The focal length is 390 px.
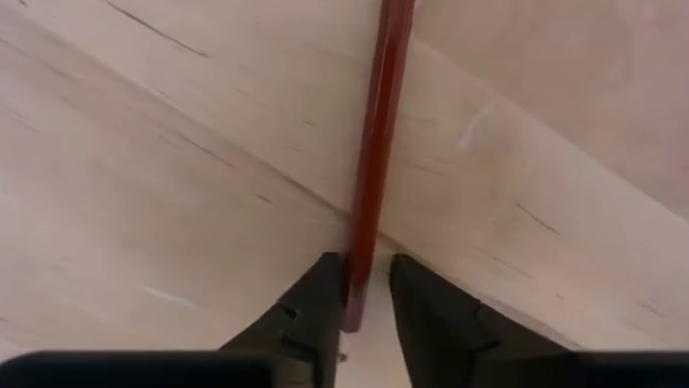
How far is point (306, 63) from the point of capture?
0.262ft

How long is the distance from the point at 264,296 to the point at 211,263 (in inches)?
0.57

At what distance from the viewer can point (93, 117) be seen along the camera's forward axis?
3.18 inches

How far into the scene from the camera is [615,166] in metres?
0.09

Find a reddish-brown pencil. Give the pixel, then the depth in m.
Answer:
(372, 139), 0.080 m

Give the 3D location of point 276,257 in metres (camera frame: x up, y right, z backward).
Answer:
(-0.015, -0.016, -0.089)

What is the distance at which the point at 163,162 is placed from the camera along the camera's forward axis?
0.274 ft

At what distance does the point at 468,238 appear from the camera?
0.09m

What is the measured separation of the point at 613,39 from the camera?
8.1cm

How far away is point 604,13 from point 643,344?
7.9 centimetres

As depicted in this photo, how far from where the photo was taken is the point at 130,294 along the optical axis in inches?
3.53

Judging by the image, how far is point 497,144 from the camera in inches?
3.34

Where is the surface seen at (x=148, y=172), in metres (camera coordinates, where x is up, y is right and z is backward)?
(0.005, -0.043, -0.084)

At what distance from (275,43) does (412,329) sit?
0.206ft

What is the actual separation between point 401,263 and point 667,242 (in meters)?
0.06
